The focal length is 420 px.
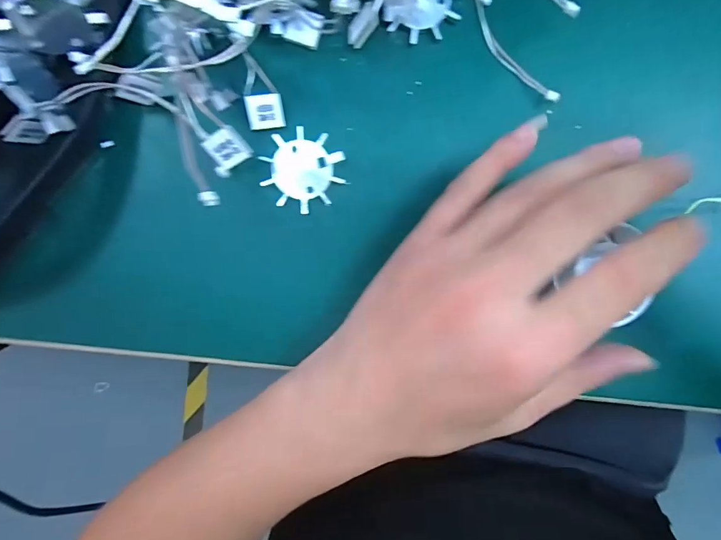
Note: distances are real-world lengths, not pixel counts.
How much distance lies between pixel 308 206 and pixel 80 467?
0.339 m

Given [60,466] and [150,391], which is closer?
[60,466]

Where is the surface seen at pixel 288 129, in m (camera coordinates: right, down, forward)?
(-0.035, -0.070, 0.214)

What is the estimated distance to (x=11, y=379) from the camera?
0.990ft

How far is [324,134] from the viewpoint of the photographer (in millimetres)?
213

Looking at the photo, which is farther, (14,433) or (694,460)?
(694,460)

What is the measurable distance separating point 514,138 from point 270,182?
0.386ft

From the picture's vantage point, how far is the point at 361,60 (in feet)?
0.704

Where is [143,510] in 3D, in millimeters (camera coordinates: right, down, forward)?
(-123, 137, 246)

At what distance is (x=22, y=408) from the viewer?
313 mm

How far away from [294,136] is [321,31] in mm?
53

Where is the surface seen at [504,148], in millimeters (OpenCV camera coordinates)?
(61, -52, 176)

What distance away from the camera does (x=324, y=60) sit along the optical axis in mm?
215

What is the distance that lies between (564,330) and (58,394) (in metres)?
0.382

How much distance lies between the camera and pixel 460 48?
0.214 metres

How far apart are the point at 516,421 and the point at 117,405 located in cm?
39.1

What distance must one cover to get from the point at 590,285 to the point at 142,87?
210mm

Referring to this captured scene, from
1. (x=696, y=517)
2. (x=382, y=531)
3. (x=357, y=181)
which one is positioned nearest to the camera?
(x=357, y=181)

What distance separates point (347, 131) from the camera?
0.216 metres

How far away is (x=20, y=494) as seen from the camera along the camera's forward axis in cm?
31.0

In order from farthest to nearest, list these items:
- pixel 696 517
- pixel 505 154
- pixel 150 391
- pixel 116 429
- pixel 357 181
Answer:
pixel 696 517, pixel 150 391, pixel 116 429, pixel 357 181, pixel 505 154

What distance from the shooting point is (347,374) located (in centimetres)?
17.7

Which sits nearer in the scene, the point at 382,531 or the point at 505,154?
the point at 505,154
